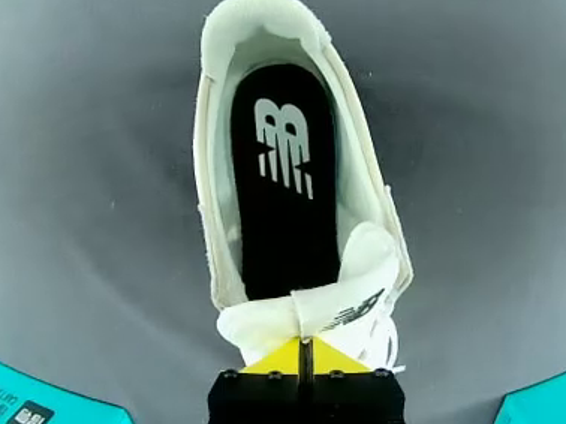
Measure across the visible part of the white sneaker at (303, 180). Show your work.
Real span ≈ 8.2 cm
Endpoints: (198, 195), (379, 170)
Apparent span = sqrt((379 - 198)^2 + (195 - 170)^2) = 183 px
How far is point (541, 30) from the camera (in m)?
0.195
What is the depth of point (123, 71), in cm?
20.1
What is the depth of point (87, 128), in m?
0.208
